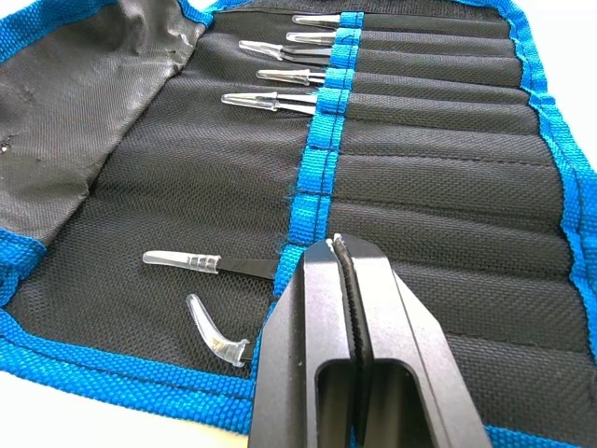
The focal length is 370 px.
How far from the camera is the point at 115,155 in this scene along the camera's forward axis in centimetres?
14.8

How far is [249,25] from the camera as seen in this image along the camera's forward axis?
20.9 centimetres

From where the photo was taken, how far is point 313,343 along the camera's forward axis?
0.199ft

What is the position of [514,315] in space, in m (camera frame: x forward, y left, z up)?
(0.106, -0.063, -0.027)

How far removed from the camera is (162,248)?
126mm

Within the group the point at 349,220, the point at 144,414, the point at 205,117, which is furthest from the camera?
the point at 205,117

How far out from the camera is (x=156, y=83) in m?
0.177

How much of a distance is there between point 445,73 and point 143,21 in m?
0.153

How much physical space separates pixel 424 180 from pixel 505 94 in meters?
0.074

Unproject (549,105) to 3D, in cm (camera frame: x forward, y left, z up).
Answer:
(15.8, -11.0, 5.1)

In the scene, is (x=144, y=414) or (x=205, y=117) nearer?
(x=144, y=414)

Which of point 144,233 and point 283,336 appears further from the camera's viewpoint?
point 144,233

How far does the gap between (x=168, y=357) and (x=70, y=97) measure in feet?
0.414

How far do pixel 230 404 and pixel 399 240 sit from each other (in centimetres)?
7.1

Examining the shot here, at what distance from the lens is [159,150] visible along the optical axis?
0.490ft

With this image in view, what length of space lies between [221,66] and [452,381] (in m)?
0.179

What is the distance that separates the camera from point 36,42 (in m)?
0.156

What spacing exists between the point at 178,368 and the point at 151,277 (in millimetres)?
33

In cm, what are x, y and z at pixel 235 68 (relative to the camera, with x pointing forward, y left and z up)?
(18.5, 3.2, 7.8)

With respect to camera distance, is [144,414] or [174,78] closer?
[144,414]

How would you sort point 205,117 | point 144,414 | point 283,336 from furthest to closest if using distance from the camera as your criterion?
point 205,117 > point 144,414 > point 283,336

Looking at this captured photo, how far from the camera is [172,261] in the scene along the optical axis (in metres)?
0.121

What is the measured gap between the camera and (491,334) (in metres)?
0.103
